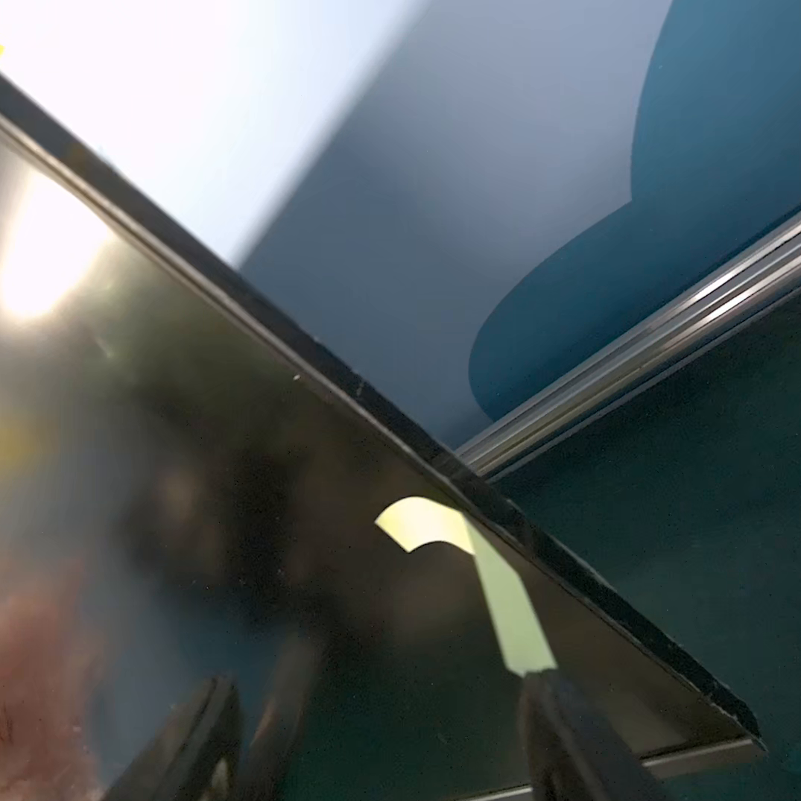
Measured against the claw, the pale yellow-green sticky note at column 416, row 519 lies right.
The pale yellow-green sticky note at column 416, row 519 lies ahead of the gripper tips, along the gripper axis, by six centimetres.
